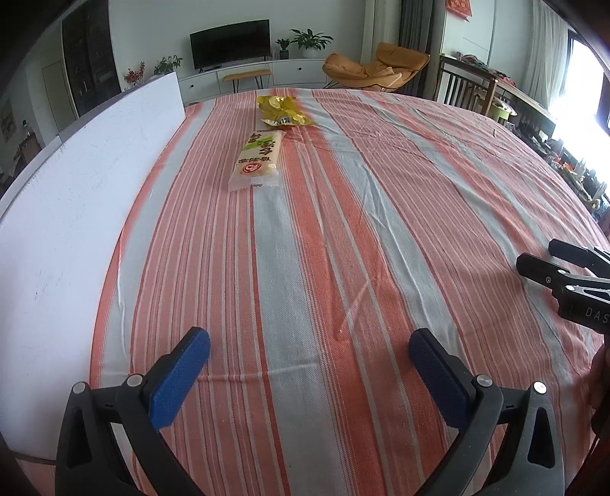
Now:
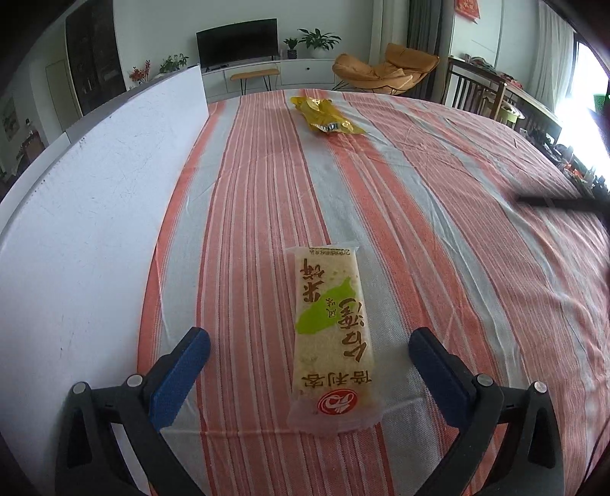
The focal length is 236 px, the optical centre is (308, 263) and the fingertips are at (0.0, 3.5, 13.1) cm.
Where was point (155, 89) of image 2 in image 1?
[126, 99]
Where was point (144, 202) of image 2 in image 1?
[113, 192]
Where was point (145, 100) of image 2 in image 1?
[116, 110]
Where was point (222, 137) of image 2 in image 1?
[191, 136]
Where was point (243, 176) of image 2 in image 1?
[197, 170]
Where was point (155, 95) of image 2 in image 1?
[126, 104]
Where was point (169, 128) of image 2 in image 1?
[140, 131]
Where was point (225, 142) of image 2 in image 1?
[192, 141]
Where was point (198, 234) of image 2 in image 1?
[153, 222]
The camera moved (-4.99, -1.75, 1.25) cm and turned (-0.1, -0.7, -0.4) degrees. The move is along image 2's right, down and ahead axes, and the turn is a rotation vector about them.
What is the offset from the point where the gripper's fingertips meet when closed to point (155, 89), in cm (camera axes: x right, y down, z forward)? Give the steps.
Match in image 1: (126, 99)
Lens distortion: too large to triangulate
Estimated depth ≈ 12.3 cm
Right of the camera ≈ -12.7 cm
Down from the camera ≈ -14.4 cm
From the fingertips = (right, down, depth) - fingertips = (-12.7, -14.4, 12.3) - (0.0, 3.5, 13.1) = (-12.7, -17.9, -0.8) cm
Between the fingers? no
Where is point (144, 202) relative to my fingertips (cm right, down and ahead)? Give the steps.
Match in image 1: (113, 192)
Lens distortion: too large to triangulate
Estimated depth ≈ 13.2 cm
Right of the camera ≈ -11.5 cm
Down from the camera ≈ -4.3 cm
From the fingertips = (right, down, depth) - fingertips = (-11.5, -4.3, 13.2) - (0.0, 3.5, 13.1) = (-11.5, -7.8, 0.1) cm
Between the fingers? no
